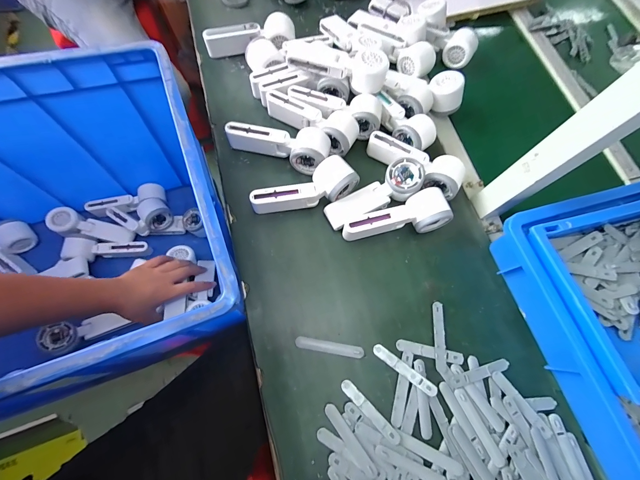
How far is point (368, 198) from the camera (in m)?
0.423
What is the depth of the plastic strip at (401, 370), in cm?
39.0
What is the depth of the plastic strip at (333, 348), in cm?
39.3
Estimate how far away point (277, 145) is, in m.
0.448
